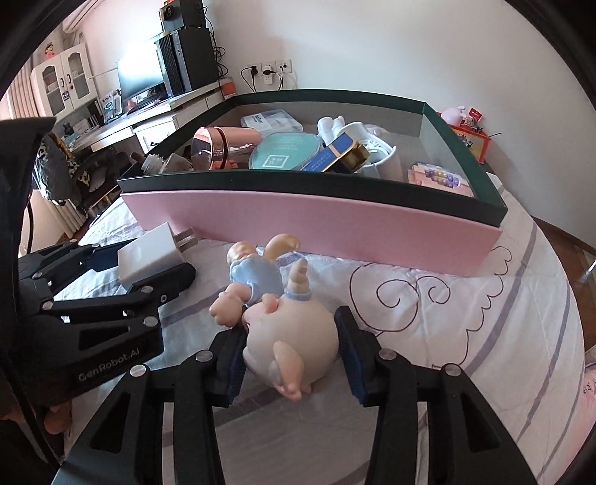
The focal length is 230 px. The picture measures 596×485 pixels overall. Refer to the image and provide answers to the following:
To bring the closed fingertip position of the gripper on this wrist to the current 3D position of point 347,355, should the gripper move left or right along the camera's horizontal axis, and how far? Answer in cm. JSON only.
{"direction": "right", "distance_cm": 2.1}

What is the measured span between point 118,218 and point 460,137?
4.159 ft

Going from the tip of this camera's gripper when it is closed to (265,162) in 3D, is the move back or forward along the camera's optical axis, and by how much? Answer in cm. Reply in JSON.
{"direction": "forward", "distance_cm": 3.0}

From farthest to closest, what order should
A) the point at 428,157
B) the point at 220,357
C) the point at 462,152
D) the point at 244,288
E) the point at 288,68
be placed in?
the point at 288,68
the point at 428,157
the point at 462,152
the point at 244,288
the point at 220,357

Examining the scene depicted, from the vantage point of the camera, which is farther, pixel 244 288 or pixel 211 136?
pixel 211 136

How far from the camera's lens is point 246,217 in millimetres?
139

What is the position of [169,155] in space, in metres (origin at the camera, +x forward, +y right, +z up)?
(0.196, -0.128, 0.104)

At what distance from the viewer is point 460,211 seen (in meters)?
0.09

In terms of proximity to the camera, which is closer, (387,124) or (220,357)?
(220,357)

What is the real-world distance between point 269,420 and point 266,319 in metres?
0.05

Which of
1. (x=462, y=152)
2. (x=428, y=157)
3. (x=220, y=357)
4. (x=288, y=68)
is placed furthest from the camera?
(x=288, y=68)

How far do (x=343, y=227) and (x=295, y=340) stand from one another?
0.07 m

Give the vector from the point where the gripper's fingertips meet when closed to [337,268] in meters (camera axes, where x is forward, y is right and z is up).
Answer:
(0.010, 0.026, 0.028)

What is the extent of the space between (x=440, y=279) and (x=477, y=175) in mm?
79

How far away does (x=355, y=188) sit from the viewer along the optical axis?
0.345 feet

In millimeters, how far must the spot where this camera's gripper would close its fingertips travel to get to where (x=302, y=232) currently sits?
51

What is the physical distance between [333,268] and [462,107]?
125.0 cm

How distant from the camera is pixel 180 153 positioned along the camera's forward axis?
0.21 m

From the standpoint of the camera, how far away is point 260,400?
3.73 inches

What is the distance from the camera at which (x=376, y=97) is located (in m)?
0.24

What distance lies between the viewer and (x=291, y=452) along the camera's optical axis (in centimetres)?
7.6

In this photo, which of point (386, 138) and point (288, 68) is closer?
point (386, 138)

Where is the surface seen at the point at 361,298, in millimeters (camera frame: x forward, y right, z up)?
(125, 39, -24)

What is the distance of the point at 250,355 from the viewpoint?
0.273 feet

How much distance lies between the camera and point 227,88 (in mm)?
986

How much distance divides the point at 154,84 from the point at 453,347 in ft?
5.59

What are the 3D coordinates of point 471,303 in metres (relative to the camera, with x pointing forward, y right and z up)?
(0.109, 0.111, -0.030)
